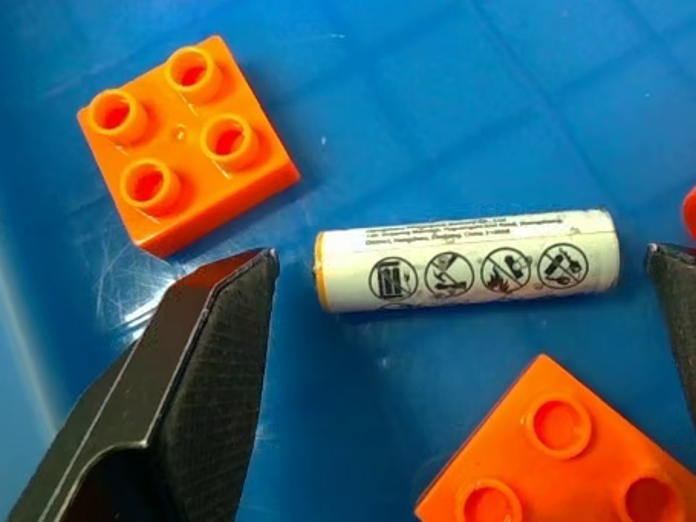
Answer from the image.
[INFO] distance from camera to the spot at pixel [632, 28]: 12 cm
[INFO] the spot at pixel [331, 238] to the spot at pixel [107, 6] straight line: 8 cm
[INFO] the spot at pixel [331, 238] z-depth: 11 cm
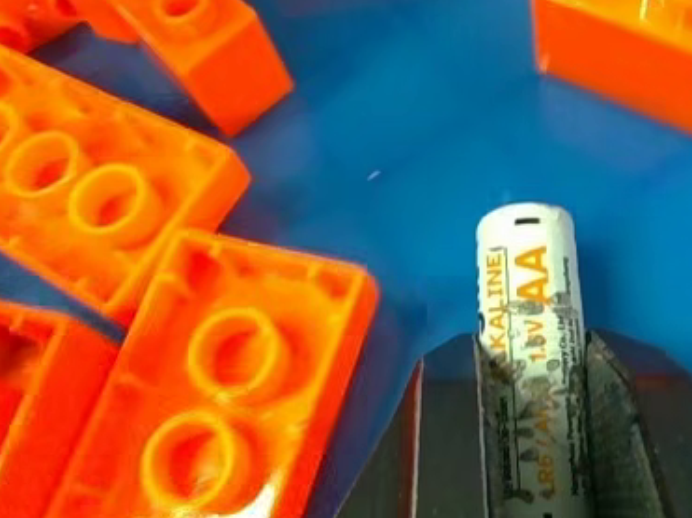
[INFO] distance from camera to the spot at pixel [331, 220]: 12 cm
[INFO] the spot at pixel [558, 231] to the spot at pixel [547, 459] straight line: 3 cm
[INFO] the spot at pixel [43, 509] z-depth: 9 cm
